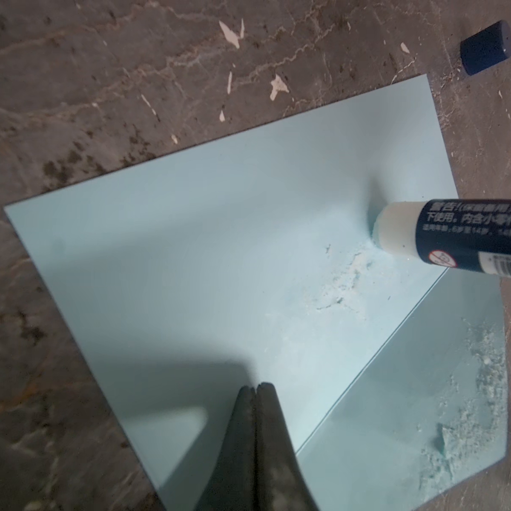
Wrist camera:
**Question:** If the light blue envelope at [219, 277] started tipping sideways toward the small dark blue cap at [485, 48], which side of the light blue envelope, right or left as the camera sees it, would need a brace?
**Answer:** right

**Question:** After a horizontal flip of the image, would the small dark blue cap at [485, 48] sit on the left side of the light blue envelope?
**Answer:** yes

**Question:** Would the small dark blue cap at [485, 48] need a longer hook than the light blue envelope to pull it in to the camera?
**Answer:** yes

**Question:** If the small dark blue cap at [485, 48] is ranked as less distant from the camera than the light blue envelope, is that ranking correct or wrong?
**Answer:** wrong

